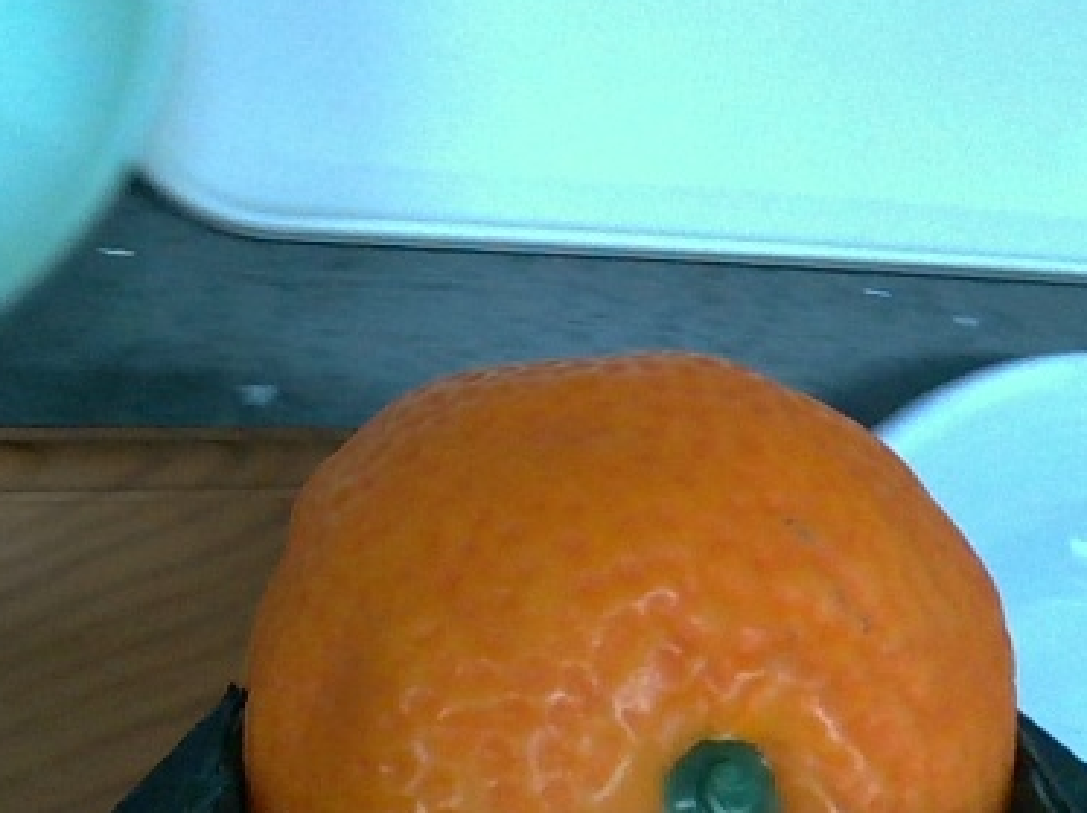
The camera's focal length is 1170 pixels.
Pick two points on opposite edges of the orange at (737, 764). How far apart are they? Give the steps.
Physical span ≈ 5.9 cm
Edges: (246, 764), (1012, 764)
Span in the image = 1012 - 246 = 766 px
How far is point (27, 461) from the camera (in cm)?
18.9
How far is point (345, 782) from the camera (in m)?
0.082
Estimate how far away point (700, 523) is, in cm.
8.2
